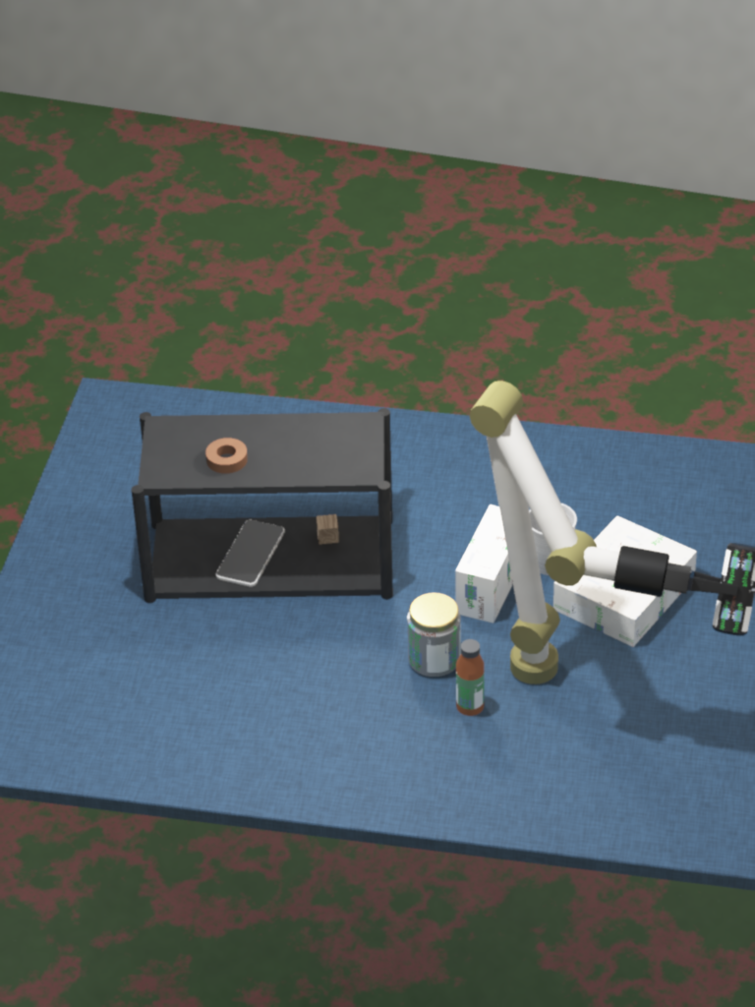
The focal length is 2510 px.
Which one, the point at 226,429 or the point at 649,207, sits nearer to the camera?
the point at 226,429

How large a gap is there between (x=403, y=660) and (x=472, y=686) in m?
0.181

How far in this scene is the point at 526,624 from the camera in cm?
401.7

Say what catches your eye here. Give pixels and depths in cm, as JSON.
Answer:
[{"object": "can", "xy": [739, 604], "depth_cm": 375.9}]

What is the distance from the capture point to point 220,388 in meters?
6.023

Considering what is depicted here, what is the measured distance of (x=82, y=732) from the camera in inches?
158.87

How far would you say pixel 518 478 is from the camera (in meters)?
3.789

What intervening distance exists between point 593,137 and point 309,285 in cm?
87.4

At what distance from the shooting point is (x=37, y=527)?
14.436ft

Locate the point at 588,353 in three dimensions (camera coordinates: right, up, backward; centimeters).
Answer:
(51.1, 36.3, -609.2)

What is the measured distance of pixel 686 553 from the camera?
13.849 ft

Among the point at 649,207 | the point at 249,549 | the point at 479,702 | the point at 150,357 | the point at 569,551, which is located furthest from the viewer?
the point at 649,207

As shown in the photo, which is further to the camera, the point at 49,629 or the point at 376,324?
the point at 376,324

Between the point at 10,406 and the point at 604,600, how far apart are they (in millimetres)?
2266

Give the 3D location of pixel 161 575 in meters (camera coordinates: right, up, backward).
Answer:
(-0.367, -0.123, -4.281)

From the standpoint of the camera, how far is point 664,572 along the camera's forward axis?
376.5 cm

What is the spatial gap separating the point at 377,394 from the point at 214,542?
1.709m

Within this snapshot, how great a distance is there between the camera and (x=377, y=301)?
6265mm
